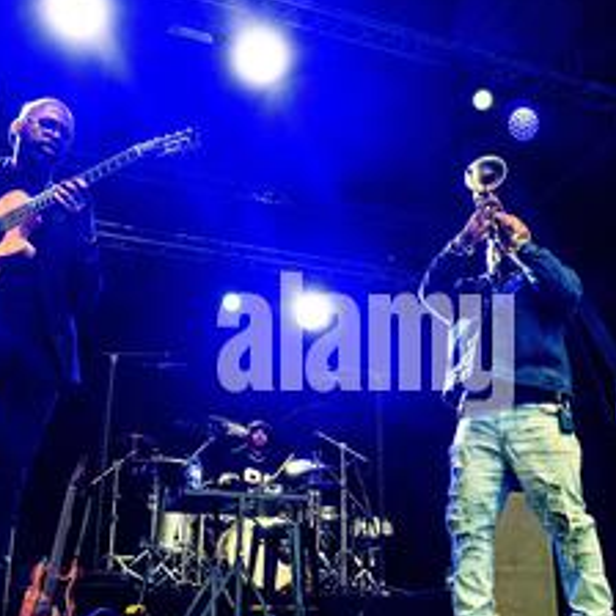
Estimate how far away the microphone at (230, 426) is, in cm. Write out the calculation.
Opposite edges: (210, 420), (251, 433)
True size across the line of sight ≈ 30.1 cm
Size in pixels = √((251 - 210)² + (433 - 420)²) = 43 px
Focal length ≈ 800 px
Distance = focal length × true size / size in pixels = 800 × 30.1 / 43 = 560.0 cm
